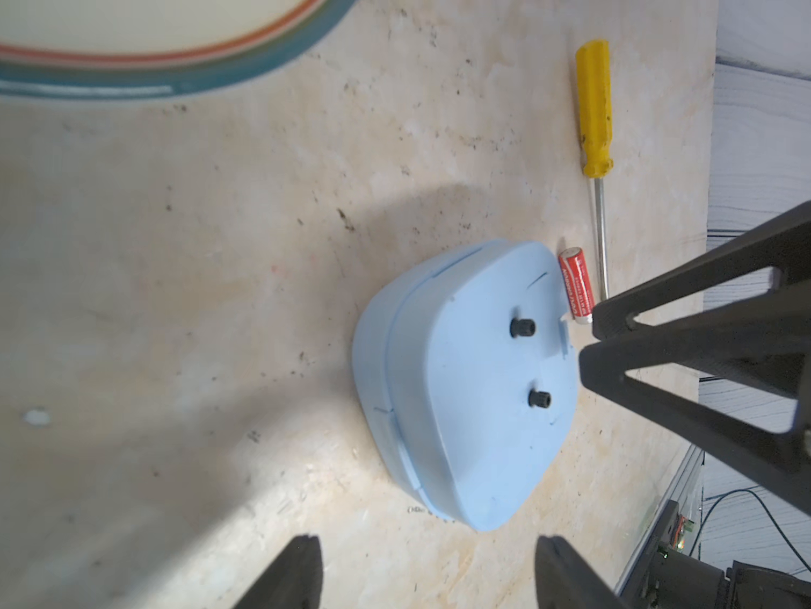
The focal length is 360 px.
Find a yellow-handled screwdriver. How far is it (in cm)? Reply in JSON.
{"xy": [593, 55], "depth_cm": 20.2}
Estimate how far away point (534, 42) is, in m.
0.18
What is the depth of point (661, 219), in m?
0.36
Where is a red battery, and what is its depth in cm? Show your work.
Location: (572, 258)
Endpoints: (569, 248), (587, 323)
Size in the image = √((587 − 569)² + (323 − 248)²) = 77 px
Real size ≈ 4.6 cm
Depth = focal length × real size / size in the image = 360 × 4.6 / 77 = 21.5 cm
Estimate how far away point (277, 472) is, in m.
0.11
